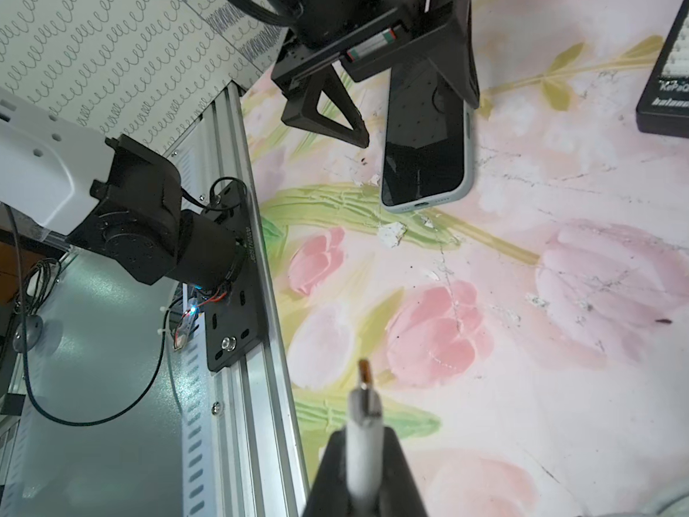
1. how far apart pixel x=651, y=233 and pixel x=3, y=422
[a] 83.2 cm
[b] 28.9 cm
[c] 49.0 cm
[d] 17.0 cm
a
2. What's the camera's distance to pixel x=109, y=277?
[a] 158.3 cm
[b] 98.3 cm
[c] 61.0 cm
c
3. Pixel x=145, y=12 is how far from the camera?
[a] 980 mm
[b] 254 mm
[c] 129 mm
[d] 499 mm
d
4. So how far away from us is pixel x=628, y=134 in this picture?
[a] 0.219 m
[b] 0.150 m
a
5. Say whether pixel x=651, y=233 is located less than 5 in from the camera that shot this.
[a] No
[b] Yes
a
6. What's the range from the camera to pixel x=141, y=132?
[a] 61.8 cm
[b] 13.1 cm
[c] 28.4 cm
a
